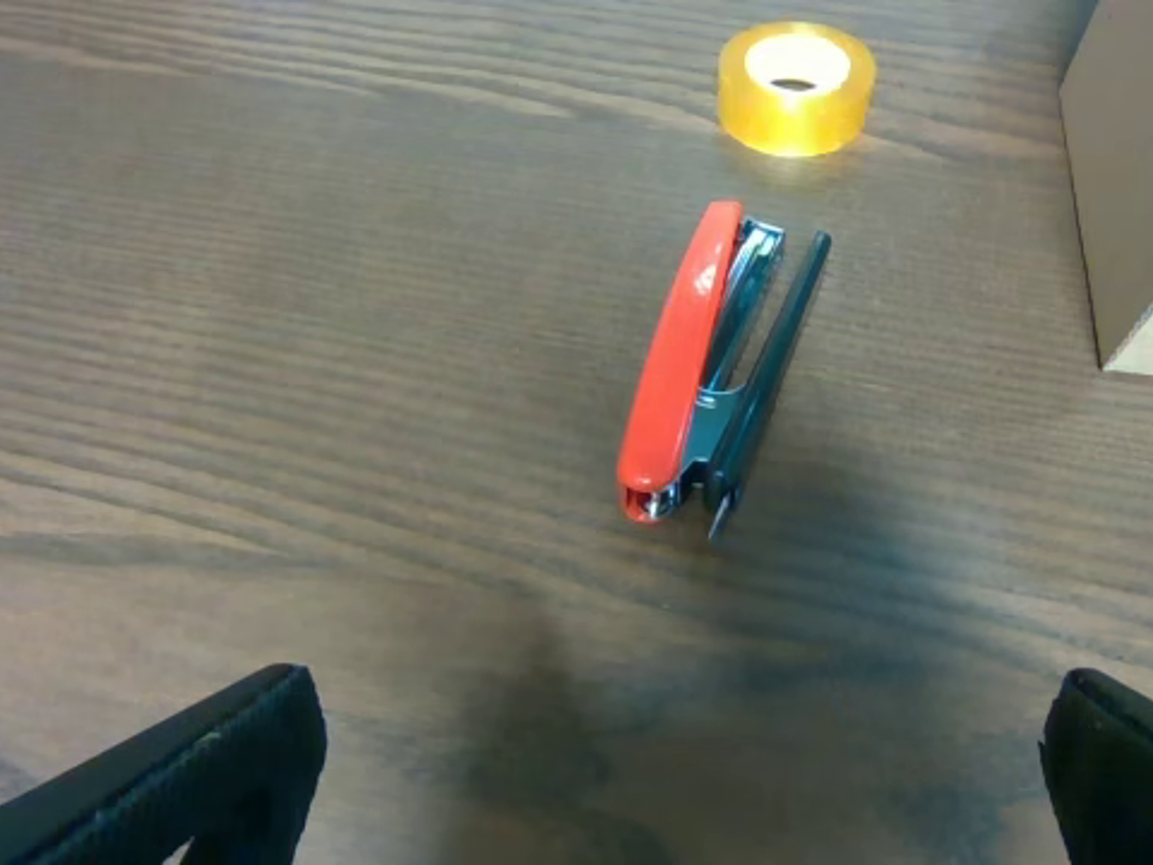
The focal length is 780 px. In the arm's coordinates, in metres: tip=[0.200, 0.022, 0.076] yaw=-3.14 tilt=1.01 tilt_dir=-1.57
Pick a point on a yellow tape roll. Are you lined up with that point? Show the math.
Yellow tape roll: pixel (798, 68)
Going straight down, the gripper lands at: (671, 800)
Offset right in the picture ≈ 0.043 m
Offset up in the picture ≈ 0.240 m
Picture right, in the arm's axes = (cos(yaw), sin(yaw)) = (cos(-3.14), sin(-3.14)) = (-1.000, -0.002)
Picture up, in the arm's axes = (-sin(yaw), cos(yaw)) = (0.002, -1.000)
Move = offset right × picture right + offset up × picture up = 0.043 × (-1.000, -0.002) + 0.240 × (0.002, -1.000) = (-0.043, -0.240) m
Target = tip + move = (0.200, 0.022) + (-0.043, -0.240) = (0.157, -0.218) m
Length of the move = √((-0.043)² + (-0.240)²) = 0.244 m
Lined up (within 0.02 m)? 0.244 ≥ 0.02, so no
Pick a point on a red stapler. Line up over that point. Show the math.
Red stapler: pixel (697, 416)
Going straight down, the gripper lands at: (671, 800)
Offset right in the picture ≈ 0.006 m
Offset up in the picture ≈ 0.087 m
Picture right, in the arm's axes = (cos(yaw), sin(yaw)) = (cos(-3.14), sin(-3.14)) = (-1.000, -0.002)
Picture up, in the arm's axes = (-sin(yaw), cos(yaw)) = (0.002, -1.000)
Move = offset right × picture right + offset up × picture up = 0.006 × (-1.000, -0.002) + 0.087 × (0.002, -1.000) = (-0.006, -0.087) m
Target = tip + move = (0.200, 0.022) + (-0.006, -0.087) = (0.194, -0.065) m
Length of the move = √((-0.006)² + (-0.087)²) = 0.087 m
Already lined up (within 0.02 m)? 0.087 ≥ 0.02, so no
